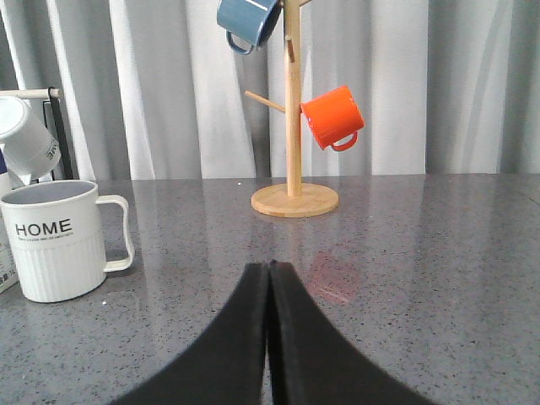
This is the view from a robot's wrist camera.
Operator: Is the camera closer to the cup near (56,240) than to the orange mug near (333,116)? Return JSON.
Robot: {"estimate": true}
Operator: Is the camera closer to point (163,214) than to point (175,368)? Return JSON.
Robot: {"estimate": false}
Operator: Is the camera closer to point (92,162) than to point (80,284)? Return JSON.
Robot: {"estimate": false}
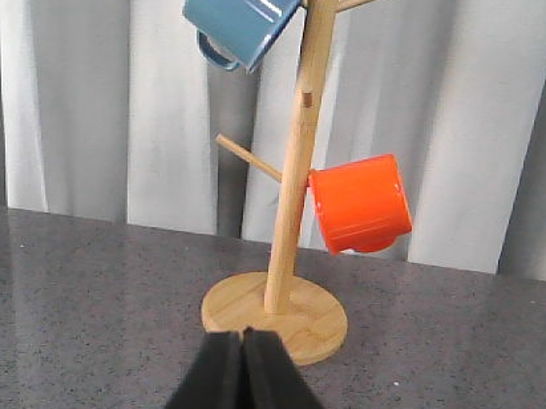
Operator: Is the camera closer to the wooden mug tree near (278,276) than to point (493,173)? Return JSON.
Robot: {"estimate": true}
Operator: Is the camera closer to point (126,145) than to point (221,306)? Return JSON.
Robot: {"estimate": false}
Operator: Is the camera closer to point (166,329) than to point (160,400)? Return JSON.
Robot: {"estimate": false}
